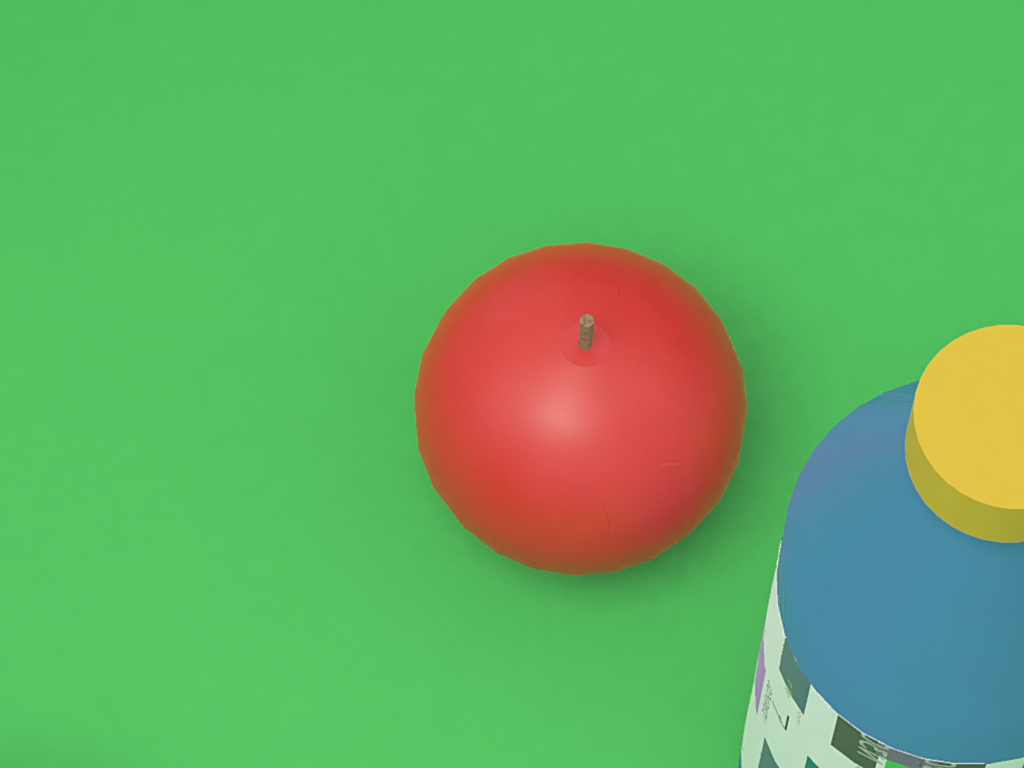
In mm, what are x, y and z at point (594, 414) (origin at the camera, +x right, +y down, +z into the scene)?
(15, 5, 762)

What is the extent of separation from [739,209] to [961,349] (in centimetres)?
20.5

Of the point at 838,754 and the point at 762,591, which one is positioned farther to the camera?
the point at 762,591

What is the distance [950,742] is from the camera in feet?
2.220

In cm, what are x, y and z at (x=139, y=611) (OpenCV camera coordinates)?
(-7.0, 4.3, 80.4)

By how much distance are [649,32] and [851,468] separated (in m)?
0.207

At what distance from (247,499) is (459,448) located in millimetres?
59

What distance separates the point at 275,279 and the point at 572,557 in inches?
3.76

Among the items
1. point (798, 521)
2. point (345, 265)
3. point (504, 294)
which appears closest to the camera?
point (798, 521)

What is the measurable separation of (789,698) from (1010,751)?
0.042 meters

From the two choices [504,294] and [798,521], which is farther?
[504,294]

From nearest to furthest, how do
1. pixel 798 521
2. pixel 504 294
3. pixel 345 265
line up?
pixel 798 521 → pixel 504 294 → pixel 345 265

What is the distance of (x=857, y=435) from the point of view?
0.676 m

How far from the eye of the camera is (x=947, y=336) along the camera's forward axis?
0.830 metres

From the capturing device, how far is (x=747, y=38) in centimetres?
85.6

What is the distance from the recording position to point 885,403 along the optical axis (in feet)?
2.235

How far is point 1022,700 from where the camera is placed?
667 millimetres

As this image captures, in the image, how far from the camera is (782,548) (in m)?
0.686

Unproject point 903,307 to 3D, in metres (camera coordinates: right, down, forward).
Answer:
(0.076, -0.015, 0.832)

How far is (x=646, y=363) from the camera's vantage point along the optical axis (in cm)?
76.6

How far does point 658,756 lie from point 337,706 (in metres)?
0.061

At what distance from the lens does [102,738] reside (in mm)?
793
